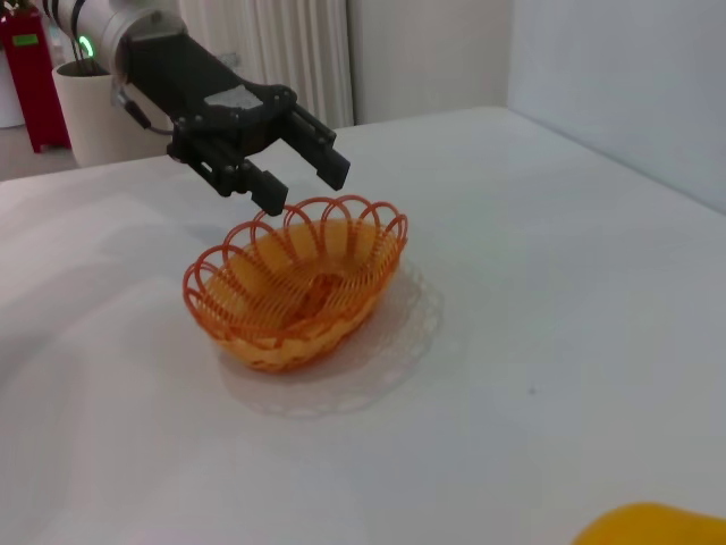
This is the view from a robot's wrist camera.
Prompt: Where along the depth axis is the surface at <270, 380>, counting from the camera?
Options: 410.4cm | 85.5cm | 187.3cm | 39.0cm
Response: 39.0cm

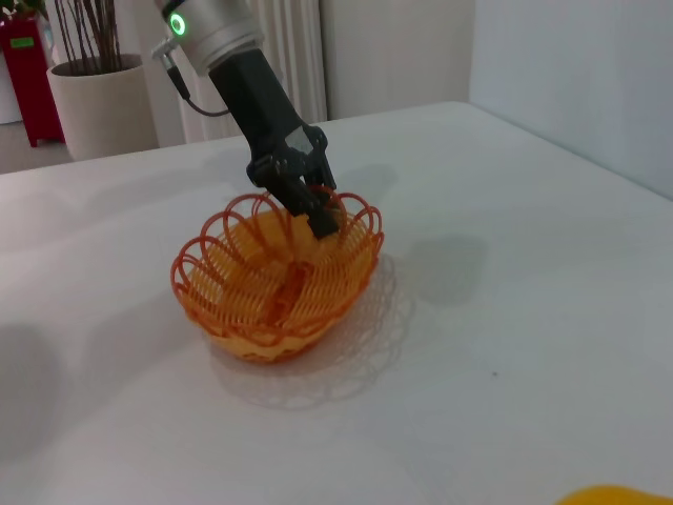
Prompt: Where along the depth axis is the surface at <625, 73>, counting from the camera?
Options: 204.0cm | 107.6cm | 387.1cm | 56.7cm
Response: 56.7cm

